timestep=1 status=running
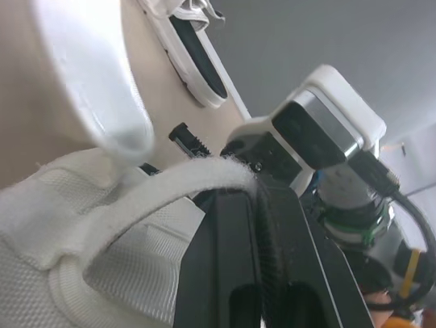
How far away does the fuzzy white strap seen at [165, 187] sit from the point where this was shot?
8 cm.

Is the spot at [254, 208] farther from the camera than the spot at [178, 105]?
Nope.

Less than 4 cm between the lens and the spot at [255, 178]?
Nope.

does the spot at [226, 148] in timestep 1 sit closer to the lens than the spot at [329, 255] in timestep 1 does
Nope.

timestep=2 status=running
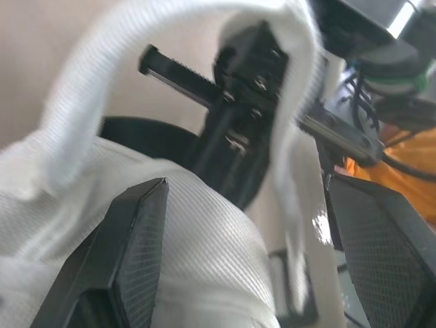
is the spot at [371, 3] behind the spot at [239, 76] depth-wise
Nope.

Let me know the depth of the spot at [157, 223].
9 cm.

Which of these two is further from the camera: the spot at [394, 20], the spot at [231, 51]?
The spot at [231, 51].

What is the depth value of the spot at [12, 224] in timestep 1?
8 cm.

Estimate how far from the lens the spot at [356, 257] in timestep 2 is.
8 cm.

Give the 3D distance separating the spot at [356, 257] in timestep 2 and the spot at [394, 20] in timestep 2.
6 cm.

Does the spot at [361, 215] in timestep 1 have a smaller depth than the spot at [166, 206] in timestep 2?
Nope.

